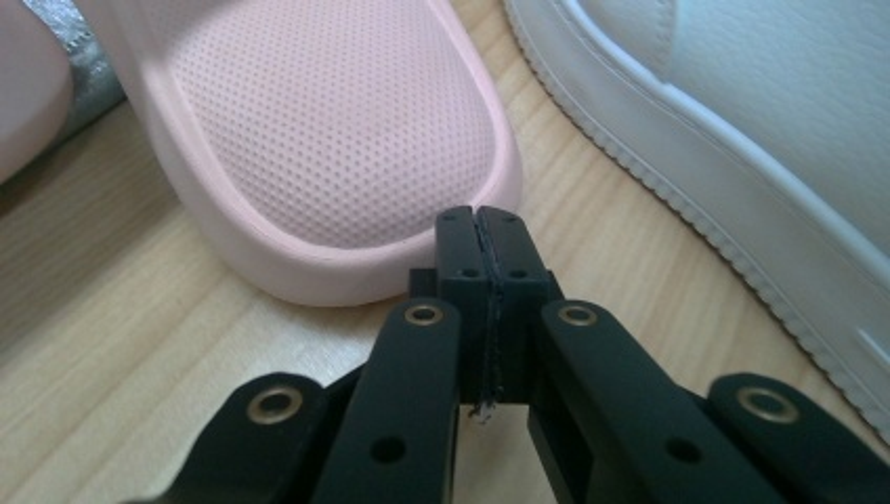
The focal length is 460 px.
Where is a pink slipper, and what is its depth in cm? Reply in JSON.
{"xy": [334, 135], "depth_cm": 10.6}
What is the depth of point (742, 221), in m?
0.122
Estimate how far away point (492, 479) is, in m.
0.106
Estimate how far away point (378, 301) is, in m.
0.122
